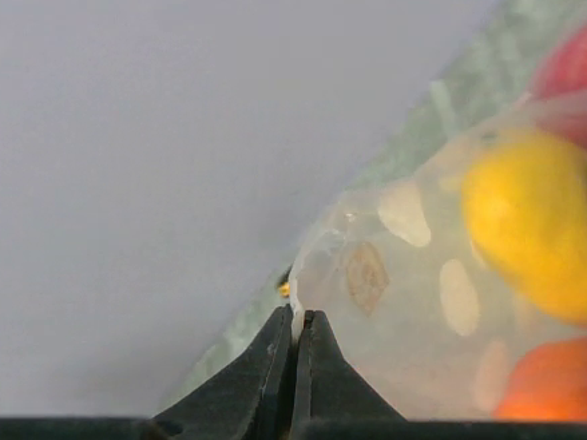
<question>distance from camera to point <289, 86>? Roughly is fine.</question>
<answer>I'd say 16 inches.</answer>
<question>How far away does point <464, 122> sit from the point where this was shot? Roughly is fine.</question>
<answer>I'd estimate 17 inches.</answer>
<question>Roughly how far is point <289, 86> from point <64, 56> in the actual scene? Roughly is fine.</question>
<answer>Approximately 6 inches.</answer>
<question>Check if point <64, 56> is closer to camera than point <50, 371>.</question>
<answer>Yes.</answer>
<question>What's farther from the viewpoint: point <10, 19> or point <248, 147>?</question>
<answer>point <248, 147></answer>
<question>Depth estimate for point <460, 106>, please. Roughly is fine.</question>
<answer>Close to 17 inches.</answer>
